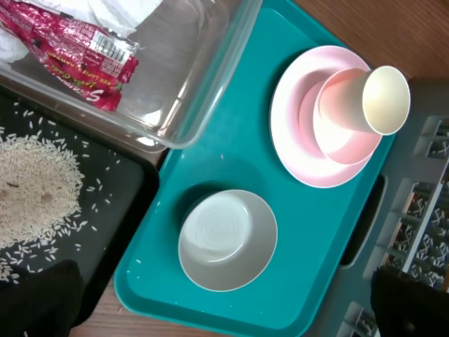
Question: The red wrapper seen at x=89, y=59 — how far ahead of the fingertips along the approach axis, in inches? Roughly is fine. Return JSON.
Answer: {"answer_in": 8}

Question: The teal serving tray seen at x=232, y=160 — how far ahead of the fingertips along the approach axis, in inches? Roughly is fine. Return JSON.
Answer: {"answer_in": 11}

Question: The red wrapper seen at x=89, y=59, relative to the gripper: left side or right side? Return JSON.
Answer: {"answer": "left"}

